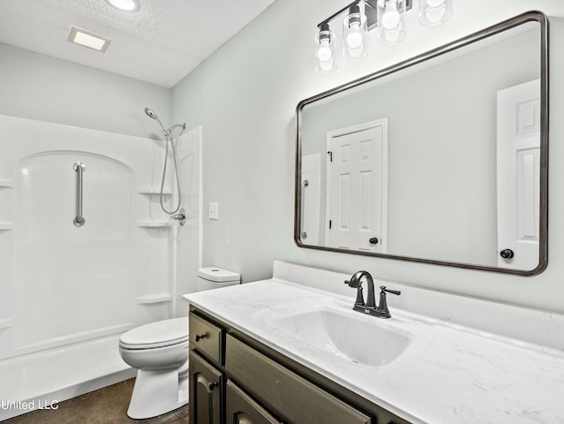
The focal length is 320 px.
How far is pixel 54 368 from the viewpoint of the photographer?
7.62 feet

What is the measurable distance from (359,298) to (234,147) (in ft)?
4.49

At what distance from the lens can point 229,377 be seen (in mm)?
1117

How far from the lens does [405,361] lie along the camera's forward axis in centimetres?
77

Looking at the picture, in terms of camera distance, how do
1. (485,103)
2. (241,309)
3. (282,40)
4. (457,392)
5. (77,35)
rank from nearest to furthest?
(457,392), (485,103), (241,309), (282,40), (77,35)

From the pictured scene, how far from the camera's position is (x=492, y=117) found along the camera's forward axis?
37.9 inches

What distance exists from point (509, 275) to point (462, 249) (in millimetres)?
148

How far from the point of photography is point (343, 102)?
1426 millimetres

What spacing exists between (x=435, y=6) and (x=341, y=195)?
759 millimetres

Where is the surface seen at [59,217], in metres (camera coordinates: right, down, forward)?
(-1.71, 0.05, 2.50)

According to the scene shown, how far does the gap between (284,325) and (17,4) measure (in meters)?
2.36

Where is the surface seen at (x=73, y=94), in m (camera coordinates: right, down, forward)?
(-1.65, -0.93, 2.57)

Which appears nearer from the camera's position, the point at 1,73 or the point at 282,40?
the point at 282,40

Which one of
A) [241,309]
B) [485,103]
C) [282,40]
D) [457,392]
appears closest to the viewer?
[457,392]

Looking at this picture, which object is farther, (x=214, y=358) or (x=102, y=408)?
(x=102, y=408)

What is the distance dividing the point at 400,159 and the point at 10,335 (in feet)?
9.21

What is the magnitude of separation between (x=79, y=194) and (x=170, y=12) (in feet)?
5.10

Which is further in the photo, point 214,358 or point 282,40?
point 282,40

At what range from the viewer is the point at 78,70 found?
2.59 m

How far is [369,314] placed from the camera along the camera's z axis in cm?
113

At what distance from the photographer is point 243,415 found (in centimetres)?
103

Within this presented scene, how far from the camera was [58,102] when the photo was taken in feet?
8.24

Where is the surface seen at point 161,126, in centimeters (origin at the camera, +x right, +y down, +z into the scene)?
(-113, -80, 302)
